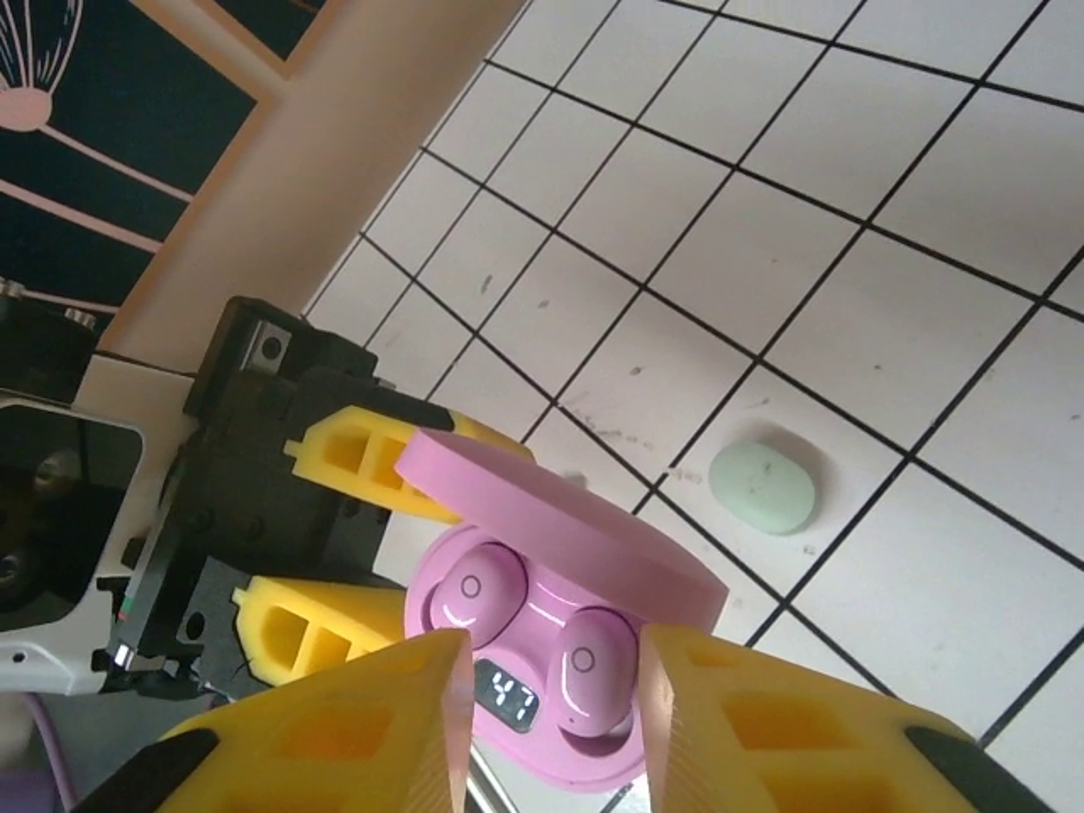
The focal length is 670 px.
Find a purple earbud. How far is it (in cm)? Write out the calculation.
Position in the image: (480, 597)
Edges: (451, 571), (510, 620)
Size in pixels = sqrt((510 - 451)**2 + (620 - 571)**2) = 77 px
Actual size ~ 1.5 cm
Distance from the camera = focal length * actual size / size in pixels = 670 * 1.5 / 77 = 13.1 cm
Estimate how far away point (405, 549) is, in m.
0.50
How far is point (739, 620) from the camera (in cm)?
36.3
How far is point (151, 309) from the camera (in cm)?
63.5
